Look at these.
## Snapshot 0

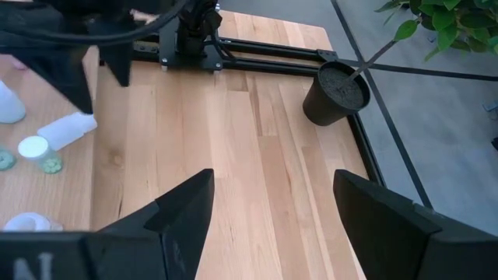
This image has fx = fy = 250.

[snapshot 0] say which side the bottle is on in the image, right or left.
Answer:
Left.
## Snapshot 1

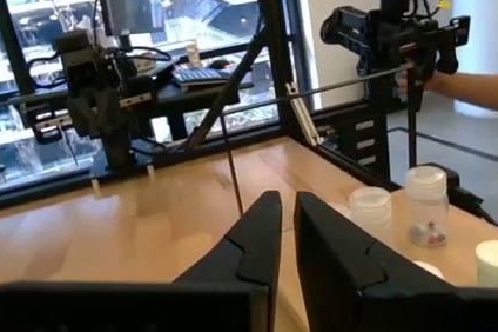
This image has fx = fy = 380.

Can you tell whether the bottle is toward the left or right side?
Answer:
Right.
